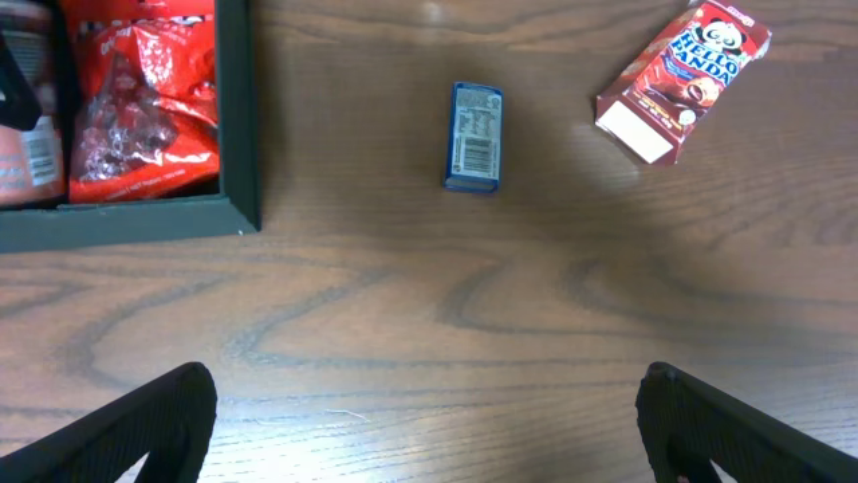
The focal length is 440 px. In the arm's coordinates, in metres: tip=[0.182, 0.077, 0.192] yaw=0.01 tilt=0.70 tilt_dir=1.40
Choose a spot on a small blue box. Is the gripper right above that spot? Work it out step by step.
Small blue box: at (472, 176)
Spot straight below the gripper: (379, 369)
Error right in the picture ≈ 0.059 m
Error up in the picture ≈ 0.131 m
Picture right, in the arm's axes = (cos(yaw), sin(yaw)) = (cos(0.01), sin(0.01)) = (1.000, 0.010)
Picture up, in the arm's axes = (-sin(yaw), cos(yaw)) = (-0.010, 1.000)
Move = error right · picture right + error up · picture up = 0.059 · (1.000, 0.010) + 0.131 · (-0.010, 1.000) = (0.058, 0.132) m
Target = tip + move = (0.182, 0.077) + (0.058, 0.132) = (0.240, 0.209) m
Length of the move = √(0.058² + 0.132²) = 0.144 m
Lined up (within 0.02 m)? 0.144 ≥ 0.02, so no
